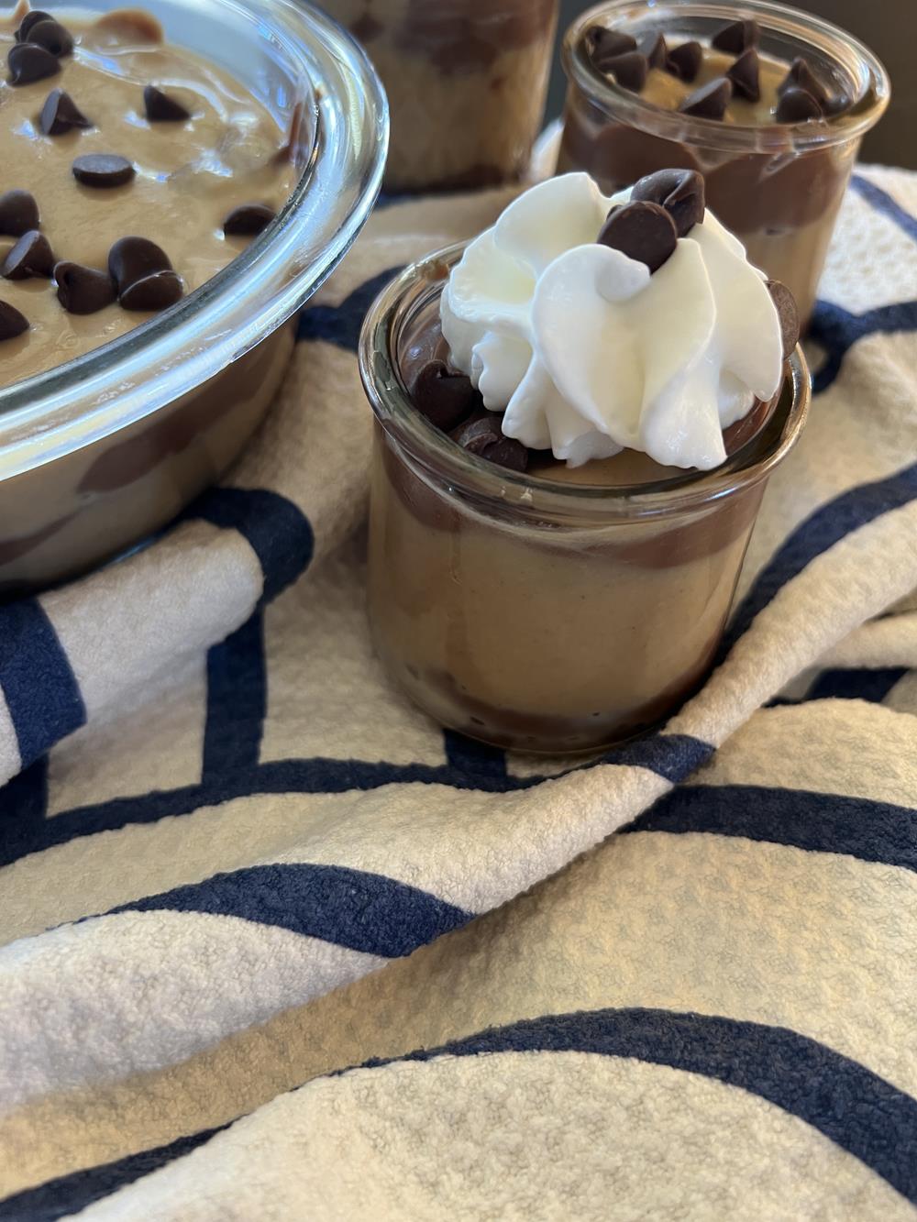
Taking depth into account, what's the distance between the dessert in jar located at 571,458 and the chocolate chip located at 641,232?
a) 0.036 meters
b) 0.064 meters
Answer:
a)
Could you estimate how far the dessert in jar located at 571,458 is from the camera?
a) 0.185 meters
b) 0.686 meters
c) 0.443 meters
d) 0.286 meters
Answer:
d)
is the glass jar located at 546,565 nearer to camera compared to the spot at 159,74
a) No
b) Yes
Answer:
b)
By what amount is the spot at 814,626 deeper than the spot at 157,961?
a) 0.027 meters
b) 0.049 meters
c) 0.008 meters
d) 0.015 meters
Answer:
b)
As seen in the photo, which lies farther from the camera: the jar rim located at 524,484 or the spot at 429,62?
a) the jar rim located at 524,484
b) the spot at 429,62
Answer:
b)
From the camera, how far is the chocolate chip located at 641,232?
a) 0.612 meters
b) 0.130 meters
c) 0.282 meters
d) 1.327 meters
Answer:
c)
